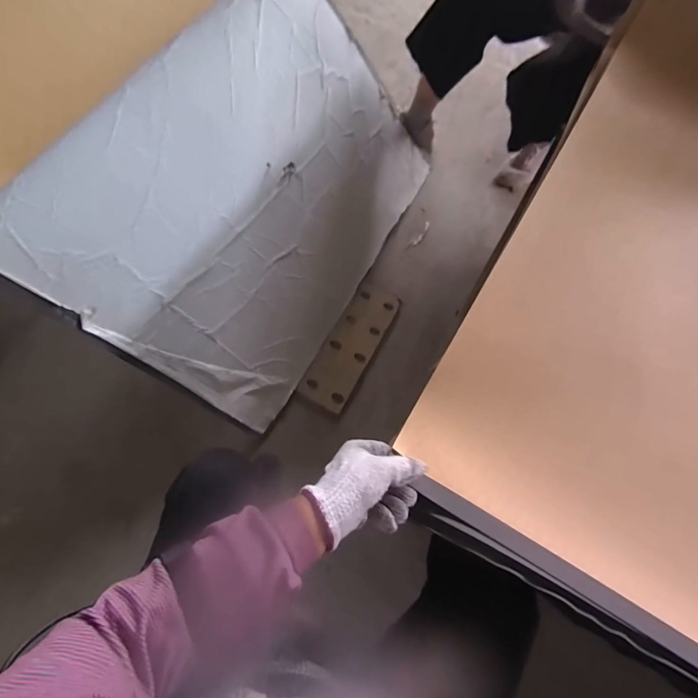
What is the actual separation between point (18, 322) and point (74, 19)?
2.670 ft

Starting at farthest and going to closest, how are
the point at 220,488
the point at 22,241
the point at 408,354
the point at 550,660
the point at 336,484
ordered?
the point at 408,354
the point at 550,660
the point at 22,241
the point at 220,488
the point at 336,484

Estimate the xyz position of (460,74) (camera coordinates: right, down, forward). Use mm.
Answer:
(299, -734, 1000)

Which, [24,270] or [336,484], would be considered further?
[24,270]

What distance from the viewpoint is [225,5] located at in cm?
83.8

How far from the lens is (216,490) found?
49.1 cm

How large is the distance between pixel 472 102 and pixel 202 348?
1276 millimetres

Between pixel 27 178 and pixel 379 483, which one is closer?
pixel 379 483

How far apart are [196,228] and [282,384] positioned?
15.91 inches

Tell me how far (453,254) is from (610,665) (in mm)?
957

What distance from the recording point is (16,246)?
634 millimetres

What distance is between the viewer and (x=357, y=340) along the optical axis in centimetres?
100.4

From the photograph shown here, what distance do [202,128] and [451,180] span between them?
2.542ft

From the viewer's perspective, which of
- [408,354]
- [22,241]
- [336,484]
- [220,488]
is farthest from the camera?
[408,354]

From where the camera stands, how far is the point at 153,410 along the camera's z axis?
2.949ft

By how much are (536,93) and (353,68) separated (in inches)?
18.78

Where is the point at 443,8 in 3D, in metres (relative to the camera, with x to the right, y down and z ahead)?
(0.231, -0.828, 0.909)

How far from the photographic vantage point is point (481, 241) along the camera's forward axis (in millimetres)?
1117

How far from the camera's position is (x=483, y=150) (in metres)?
1.276

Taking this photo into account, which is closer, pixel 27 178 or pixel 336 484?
pixel 336 484

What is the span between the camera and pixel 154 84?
0.743 meters

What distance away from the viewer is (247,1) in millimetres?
859

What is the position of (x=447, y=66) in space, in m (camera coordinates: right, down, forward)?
(0.260, -0.746, 0.988)
